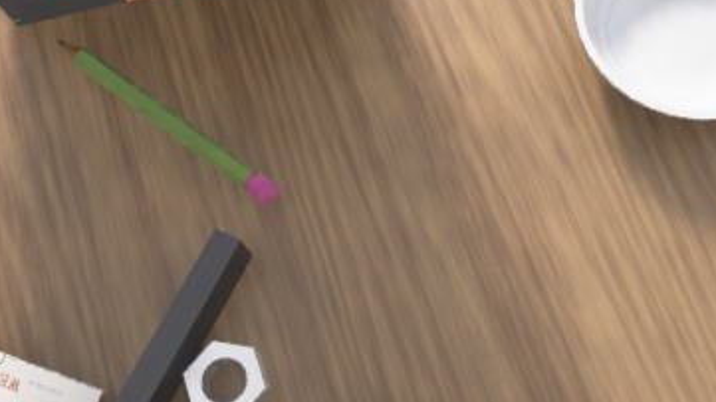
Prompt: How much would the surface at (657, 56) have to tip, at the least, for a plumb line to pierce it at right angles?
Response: 0 degrees

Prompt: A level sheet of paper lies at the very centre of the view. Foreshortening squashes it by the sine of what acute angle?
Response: 72 degrees

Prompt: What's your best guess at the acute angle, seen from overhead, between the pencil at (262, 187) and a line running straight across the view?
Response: 38 degrees

